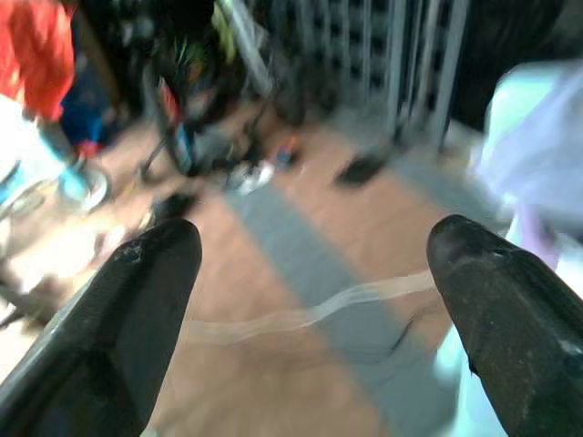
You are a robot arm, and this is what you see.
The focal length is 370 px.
The depth of the spot at column 465, row 32 minus the depth of the spot at column 294, row 400 comes out to 16.3 cm.
distance from the spot at column 545, row 213 to the spot at column 526, row 347 is roughly 29.6 cm
The depth of the spot at column 199, row 415 is 80.6 cm.
The distance between the lens and the spot at column 528, row 180 is 32.3 cm.
The vector from the spot at column 528, row 180 to the spot at column 465, row 32 has a length of 84.2 cm.
From where the picture was taken, the spot at column 547, row 223 is about 30.3 cm away.
Measured from the camera, the farther of the spot at column 526, row 347 and the spot at column 545, row 213 is the spot at column 545, row 213.
